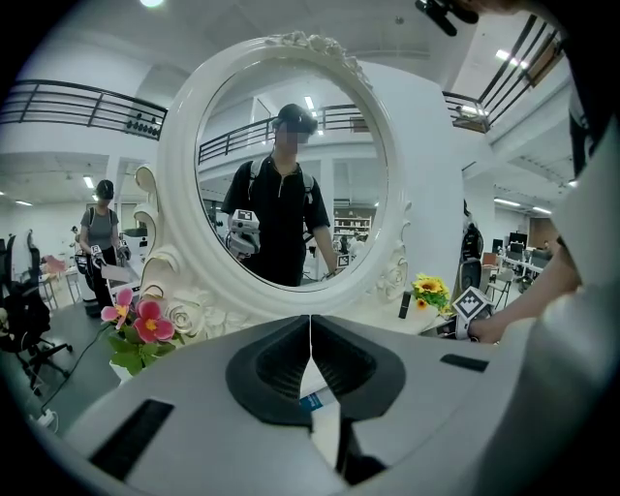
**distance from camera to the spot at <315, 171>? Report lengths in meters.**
2.79

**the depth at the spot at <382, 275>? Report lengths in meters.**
0.37

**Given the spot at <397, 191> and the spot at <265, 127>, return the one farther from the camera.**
spot at <265, 127>

